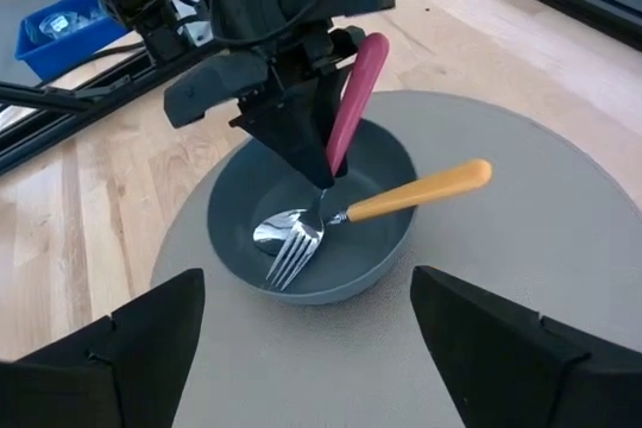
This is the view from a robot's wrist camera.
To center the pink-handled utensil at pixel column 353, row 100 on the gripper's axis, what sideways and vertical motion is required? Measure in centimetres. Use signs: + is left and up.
(-4.2, 3.9)
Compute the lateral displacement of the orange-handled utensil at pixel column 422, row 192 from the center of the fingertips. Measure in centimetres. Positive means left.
-8.1
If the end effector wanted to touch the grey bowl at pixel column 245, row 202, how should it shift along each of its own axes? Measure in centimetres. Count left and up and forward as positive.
(3.4, -5.3, 22.6)
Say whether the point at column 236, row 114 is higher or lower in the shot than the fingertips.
Higher.
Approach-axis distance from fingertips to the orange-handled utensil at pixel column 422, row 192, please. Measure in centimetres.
12.6
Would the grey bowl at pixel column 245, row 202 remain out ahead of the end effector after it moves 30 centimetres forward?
Nope.
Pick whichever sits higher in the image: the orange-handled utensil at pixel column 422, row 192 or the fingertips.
The orange-handled utensil at pixel column 422, row 192.
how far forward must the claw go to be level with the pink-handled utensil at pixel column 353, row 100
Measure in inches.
6.3
